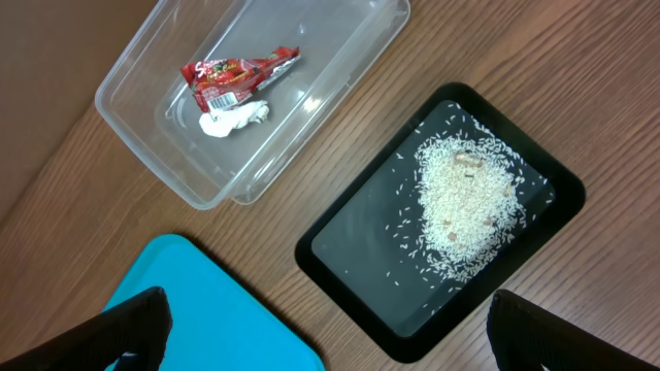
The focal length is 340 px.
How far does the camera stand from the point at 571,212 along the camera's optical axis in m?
0.357

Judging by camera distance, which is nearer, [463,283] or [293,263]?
[463,283]

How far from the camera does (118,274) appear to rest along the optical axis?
0.486 metres

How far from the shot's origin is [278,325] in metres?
0.434

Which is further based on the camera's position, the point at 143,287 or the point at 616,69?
the point at 143,287

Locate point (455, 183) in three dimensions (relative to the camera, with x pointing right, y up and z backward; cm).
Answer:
(14.9, 0.0, -38.9)

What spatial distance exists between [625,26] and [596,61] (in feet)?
0.141

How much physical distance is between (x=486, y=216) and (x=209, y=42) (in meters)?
0.404

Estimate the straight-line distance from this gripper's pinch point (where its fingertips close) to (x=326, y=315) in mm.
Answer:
356

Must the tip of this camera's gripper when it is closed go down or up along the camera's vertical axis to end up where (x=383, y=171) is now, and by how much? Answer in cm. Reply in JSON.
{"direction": "up", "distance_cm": 5.0}

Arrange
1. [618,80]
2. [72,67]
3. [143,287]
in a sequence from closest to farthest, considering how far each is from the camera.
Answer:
[618,80], [72,67], [143,287]

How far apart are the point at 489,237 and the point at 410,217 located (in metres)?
0.091

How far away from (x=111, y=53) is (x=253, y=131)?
0.230 metres

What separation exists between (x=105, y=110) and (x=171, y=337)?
1.037ft

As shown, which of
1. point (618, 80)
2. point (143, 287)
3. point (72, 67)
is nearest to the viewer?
point (618, 80)

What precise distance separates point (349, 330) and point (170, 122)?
360 mm

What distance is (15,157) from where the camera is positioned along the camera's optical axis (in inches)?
18.02

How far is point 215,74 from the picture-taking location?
374mm

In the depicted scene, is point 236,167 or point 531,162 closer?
point 531,162

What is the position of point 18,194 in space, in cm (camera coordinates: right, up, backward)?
(-47.4, -1.5, -50.8)

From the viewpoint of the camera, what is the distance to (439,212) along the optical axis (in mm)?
394

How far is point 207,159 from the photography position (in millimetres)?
447

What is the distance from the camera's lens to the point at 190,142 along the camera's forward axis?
1.474ft

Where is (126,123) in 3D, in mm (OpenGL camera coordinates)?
(-226, 69, -373)

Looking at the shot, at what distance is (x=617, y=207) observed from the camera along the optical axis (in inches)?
14.08

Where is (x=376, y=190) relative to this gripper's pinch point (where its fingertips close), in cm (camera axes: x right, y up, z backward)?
(6.1, 2.8, -31.3)

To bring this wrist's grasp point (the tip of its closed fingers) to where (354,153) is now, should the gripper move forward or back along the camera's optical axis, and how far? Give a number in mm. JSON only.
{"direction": "forward", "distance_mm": 319}
